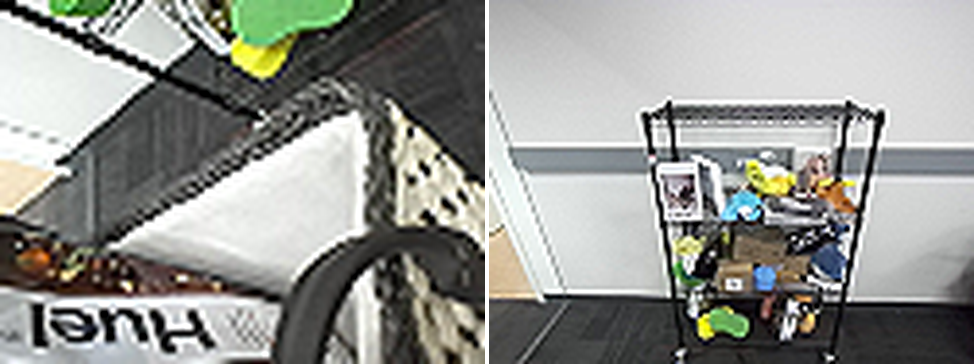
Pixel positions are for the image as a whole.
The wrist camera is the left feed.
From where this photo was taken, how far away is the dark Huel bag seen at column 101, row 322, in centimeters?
24.2 cm.
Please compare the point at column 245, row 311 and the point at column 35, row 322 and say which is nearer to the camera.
The point at column 35, row 322.
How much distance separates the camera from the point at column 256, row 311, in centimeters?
29.3 cm.
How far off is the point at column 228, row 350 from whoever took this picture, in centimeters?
25.9 cm.
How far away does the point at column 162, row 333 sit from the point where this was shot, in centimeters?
25.2 cm.
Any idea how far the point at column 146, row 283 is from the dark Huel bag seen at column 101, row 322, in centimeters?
4.2 cm.
